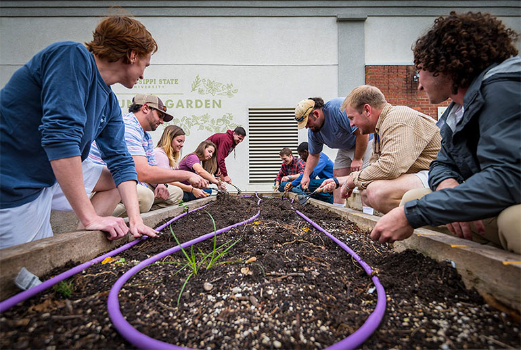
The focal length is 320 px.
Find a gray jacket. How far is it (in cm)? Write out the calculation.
Position in the image: (478, 154)
Edges: (446, 223), (518, 56)
Size in the image = sqrt((518 - 446)^2 + (223 - 56)^2) = 182 px
Real size ≈ 54.4 cm
Depth = focal length * real size / size in the image = 320 * 54.4 / 182 = 95.6 cm
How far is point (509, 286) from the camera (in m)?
0.852
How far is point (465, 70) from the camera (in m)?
1.100
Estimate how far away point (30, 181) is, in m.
1.211
